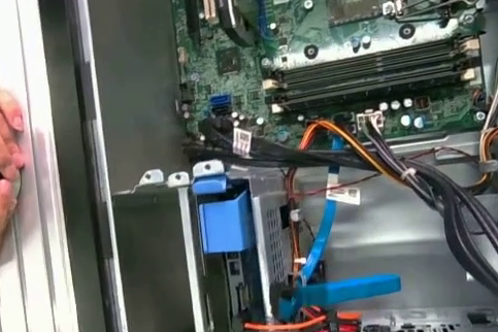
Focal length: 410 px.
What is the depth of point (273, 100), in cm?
33.2
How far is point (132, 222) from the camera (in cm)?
27.8
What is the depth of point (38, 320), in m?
0.46
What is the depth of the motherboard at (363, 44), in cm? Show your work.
Actual span ≈ 24.7 cm
Endpoints: (177, 44), (479, 44)
Span in pixels = 479 − 177 = 302 px
Depth = focal length × actual span / span in pixels = 410 × 24.7 / 302 = 33.5 cm
